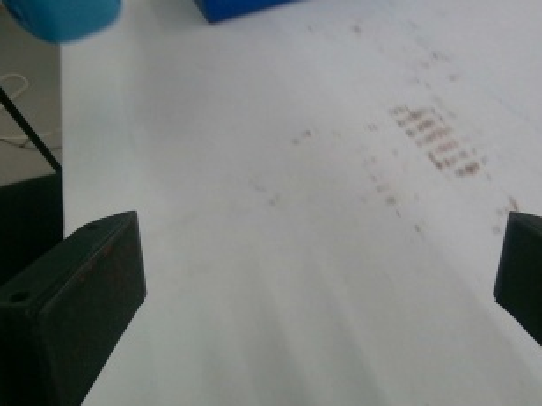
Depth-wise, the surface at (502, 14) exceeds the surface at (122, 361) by 155 millimeters.
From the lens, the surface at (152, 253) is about 216 millimeters away.
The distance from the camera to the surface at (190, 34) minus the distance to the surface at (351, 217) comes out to 147 millimeters.
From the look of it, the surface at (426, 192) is 223 millimeters from the camera.
